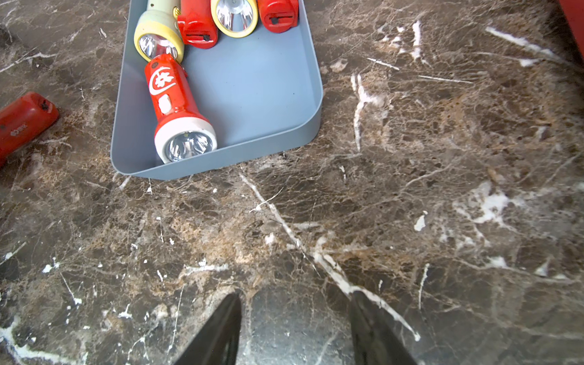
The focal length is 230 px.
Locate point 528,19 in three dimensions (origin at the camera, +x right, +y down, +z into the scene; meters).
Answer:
(0.193, -0.124, 0.179)

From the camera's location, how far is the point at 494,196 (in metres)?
0.155

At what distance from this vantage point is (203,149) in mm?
203

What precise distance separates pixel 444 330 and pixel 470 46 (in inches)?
8.08

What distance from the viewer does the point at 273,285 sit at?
176 millimetres

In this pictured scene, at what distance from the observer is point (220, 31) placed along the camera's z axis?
0.257 m

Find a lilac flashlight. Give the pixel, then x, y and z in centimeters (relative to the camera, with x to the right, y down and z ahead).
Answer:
[233, 8], at (-5.8, -16.0, 21.9)

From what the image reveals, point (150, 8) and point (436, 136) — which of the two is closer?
point (436, 136)

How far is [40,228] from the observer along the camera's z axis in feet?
0.820

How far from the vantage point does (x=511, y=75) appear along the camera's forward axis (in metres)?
0.172

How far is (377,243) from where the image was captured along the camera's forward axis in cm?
16.5

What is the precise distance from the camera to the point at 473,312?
14.2 cm

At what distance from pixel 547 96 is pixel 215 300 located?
11.38 inches

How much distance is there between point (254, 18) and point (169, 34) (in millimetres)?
88

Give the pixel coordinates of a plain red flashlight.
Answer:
(196, 8)

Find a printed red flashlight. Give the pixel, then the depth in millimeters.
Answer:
[179,109], 193 millimeters

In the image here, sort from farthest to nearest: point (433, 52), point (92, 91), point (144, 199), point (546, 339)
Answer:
point (92, 91) > point (144, 199) > point (433, 52) > point (546, 339)

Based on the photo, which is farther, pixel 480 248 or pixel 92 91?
pixel 92 91

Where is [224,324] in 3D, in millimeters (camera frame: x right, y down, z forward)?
(-22, 44, 76)

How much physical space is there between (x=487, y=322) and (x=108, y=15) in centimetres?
53.5
